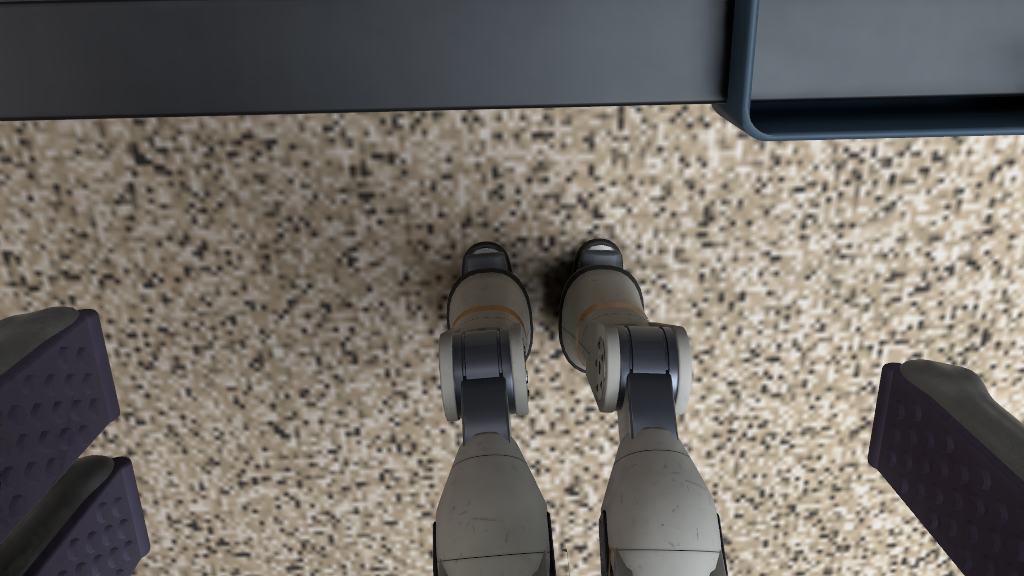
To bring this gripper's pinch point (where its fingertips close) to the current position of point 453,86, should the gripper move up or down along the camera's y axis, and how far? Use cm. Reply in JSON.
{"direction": "up", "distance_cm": 9.3}

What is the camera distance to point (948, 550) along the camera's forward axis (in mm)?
112

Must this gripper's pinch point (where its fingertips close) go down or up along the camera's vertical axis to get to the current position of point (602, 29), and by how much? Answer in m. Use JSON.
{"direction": "up", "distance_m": 0.111}

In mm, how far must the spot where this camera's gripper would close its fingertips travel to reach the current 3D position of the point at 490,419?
662

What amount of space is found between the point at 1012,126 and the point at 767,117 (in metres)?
0.080

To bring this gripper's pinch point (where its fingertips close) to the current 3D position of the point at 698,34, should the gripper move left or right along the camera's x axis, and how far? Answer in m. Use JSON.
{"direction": "right", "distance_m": 0.066}

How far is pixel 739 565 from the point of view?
1449 millimetres

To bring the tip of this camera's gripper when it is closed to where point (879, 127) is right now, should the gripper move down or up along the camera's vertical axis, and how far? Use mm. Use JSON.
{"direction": "up", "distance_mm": 77}

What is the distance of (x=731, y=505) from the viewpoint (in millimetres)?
1400

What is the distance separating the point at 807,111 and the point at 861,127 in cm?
3.4

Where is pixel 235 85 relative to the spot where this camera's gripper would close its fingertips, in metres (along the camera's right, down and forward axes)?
(-0.095, -0.092, 0.151)

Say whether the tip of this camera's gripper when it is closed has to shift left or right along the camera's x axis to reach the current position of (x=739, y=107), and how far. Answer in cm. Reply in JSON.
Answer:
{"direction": "right", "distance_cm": 7.9}

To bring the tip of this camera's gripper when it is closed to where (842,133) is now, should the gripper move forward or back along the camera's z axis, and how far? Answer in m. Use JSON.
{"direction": "forward", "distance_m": 0.144}

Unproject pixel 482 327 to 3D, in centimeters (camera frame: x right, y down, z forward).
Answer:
(-3.5, 4.6, 94.5)

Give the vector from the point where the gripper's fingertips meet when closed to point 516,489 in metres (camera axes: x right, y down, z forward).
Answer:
(0.006, 0.157, 0.587)

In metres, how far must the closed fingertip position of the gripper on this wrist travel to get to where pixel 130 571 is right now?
0.065

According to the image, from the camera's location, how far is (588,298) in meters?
1.080

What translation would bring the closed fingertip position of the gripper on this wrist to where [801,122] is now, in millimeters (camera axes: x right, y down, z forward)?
(106, -81, 160)

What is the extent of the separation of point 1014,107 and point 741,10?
0.399 feet

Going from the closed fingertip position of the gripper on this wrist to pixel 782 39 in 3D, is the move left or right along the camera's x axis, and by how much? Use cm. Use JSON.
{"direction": "right", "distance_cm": 9.5}
